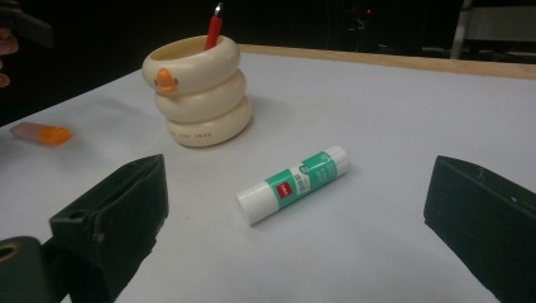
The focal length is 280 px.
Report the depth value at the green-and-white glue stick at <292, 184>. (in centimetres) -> I'd estimate 20.9 cm.
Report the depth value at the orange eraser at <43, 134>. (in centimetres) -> I'd estimate 37.8 cm.
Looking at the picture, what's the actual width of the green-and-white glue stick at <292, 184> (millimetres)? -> Looks like 23 mm.
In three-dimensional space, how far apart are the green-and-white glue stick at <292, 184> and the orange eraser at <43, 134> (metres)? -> Somewhere around 0.374 m.
